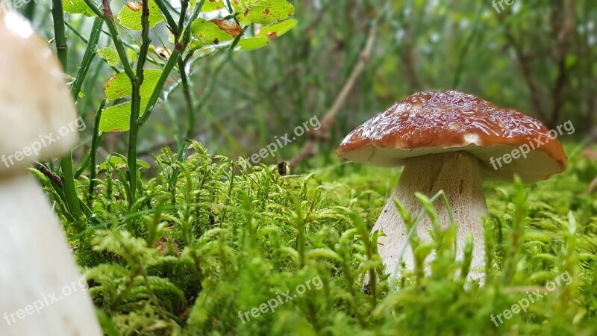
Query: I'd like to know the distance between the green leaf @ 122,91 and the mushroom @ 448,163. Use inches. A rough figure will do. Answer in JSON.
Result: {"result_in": 5}
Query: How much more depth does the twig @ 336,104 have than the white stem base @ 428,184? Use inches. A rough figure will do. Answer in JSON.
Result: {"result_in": 9}
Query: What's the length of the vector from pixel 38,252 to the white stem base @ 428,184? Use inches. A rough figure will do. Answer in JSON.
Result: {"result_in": 6}
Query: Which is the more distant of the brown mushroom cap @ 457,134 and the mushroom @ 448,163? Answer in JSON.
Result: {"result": "mushroom"}
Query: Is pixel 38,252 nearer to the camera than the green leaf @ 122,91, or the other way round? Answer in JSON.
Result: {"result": "pixel 38,252"}
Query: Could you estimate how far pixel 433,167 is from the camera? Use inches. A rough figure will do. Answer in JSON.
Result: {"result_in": 9}
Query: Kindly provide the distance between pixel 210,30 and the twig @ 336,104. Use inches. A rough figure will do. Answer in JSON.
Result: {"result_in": 11}
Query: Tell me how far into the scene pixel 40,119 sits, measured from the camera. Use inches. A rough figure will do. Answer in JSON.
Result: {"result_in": 5}
